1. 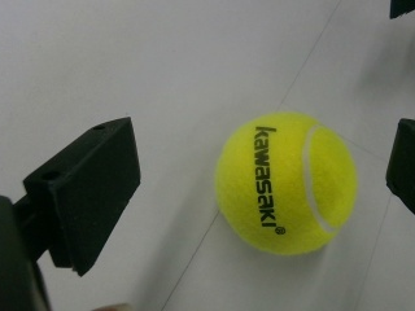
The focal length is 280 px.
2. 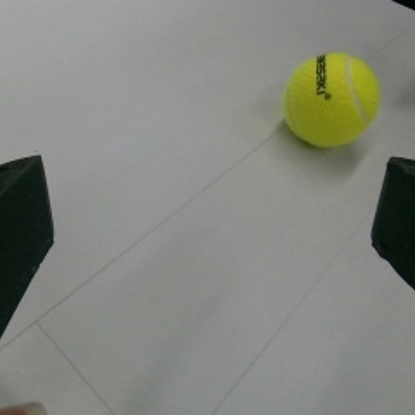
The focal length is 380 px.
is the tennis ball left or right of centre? right
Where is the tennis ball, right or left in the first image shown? right
